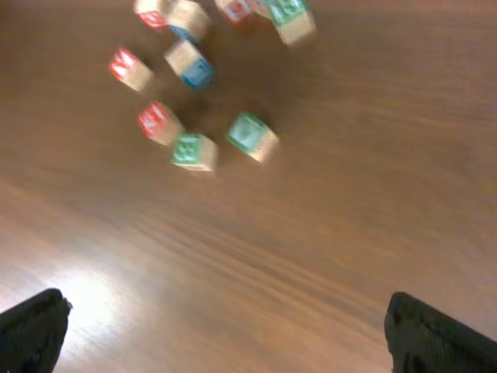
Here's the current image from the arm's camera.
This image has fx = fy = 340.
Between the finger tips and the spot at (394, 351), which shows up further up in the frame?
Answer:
the finger tips
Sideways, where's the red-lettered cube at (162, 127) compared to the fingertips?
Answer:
0.067 m to the left
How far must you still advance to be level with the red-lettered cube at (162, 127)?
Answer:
0.272 m
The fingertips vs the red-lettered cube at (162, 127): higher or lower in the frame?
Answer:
lower
